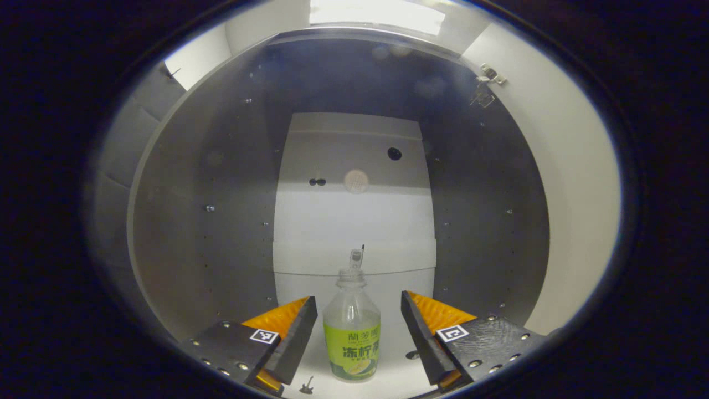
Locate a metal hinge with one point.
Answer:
[481, 87]

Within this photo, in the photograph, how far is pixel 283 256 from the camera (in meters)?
0.363

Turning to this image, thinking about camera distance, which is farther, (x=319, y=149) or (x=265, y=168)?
(x=319, y=149)

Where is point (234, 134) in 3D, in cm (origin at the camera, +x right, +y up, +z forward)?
(-15.6, 10.1, 17.7)

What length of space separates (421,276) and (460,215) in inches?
7.83

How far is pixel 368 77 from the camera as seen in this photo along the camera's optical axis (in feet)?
0.958

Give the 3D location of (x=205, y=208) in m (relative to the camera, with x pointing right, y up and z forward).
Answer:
(-0.154, -0.007, 0.136)

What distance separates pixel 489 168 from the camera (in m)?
0.223

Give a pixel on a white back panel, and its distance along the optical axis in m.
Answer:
(354, 216), 0.405 m

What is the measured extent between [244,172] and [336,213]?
0.231 meters

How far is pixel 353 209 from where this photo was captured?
409 millimetres

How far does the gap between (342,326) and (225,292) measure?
0.483 feet

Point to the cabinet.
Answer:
[205, 210]

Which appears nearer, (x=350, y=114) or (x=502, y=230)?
(x=502, y=230)

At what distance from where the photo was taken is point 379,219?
0.409 meters

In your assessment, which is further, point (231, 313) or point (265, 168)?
point (265, 168)

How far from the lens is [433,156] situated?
1.359 feet

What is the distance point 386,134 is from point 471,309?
20.97 inches

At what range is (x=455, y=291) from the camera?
288mm

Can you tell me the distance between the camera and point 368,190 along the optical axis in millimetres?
424

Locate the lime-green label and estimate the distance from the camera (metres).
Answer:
[352,327], 0.140 metres
